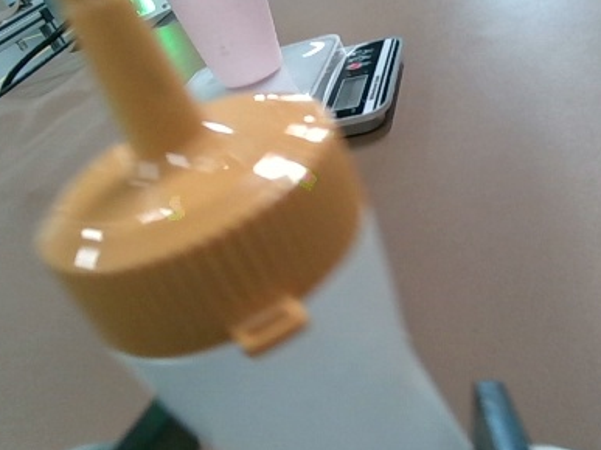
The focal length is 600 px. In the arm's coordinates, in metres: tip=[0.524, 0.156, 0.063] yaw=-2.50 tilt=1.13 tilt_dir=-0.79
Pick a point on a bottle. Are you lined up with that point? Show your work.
Bottle: at (281, 340)
Spot straight below the gripper: (338, 404)
Gap right in the image: about 0.008 m, after correcting for the viewing angle (in raw pixels, the point is left of the landing spot)
Gap up in the image: about -0.023 m, after correcting for the viewing angle (in raw pixels, the point is above the landing spot)
Image right, in the arm's axes = (cos(yaw), sin(yaw)) = (cos(-2.50), sin(-2.50)) = (-0.801, -0.598)
Image up, in the arm's axes = (-sin(yaw), cos(yaw)) = (0.598, -0.801)
Move = gap right * image right + gap up * image up = 0.008 * (-0.801, -0.598) + (-0.023) * (0.598, -0.801) = (-0.020, 0.014) m
Target = tip + move = (0.524, 0.156) + (-0.020, 0.014) = (0.504, 0.170) m
Length of the move = sqrt((-0.020)^2 + 0.014^2) = 0.024 m
Lined up (within 0.02 m)? 0.024 >= 0.02, so no
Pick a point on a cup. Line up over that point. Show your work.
Cup: at (227, 20)
Spot straight below the gripper: (338, 404)
Gap right in the image: about -0.092 m
Gap up in the image: about 0.341 m
Image right, in the arm's axes = (cos(yaw), sin(yaw)) = (cos(-2.50), sin(-2.50)) = (-0.801, -0.598)
Image up, in the arm's axes = (-sin(yaw), cos(yaw)) = (0.598, -0.801)
Move = gap right * image right + gap up * image up = -0.092 * (-0.801, -0.598) + 0.341 * (0.598, -0.801) = (0.278, -0.218) m
Target = tip + move = (0.524, 0.156) + (0.278, -0.218) = (0.802, -0.062) m
Length of the move = sqrt(0.278^2 + (-0.218)^2) = 0.353 m
Already lined up (within 0.02 m)? 0.353 >= 0.02, so no
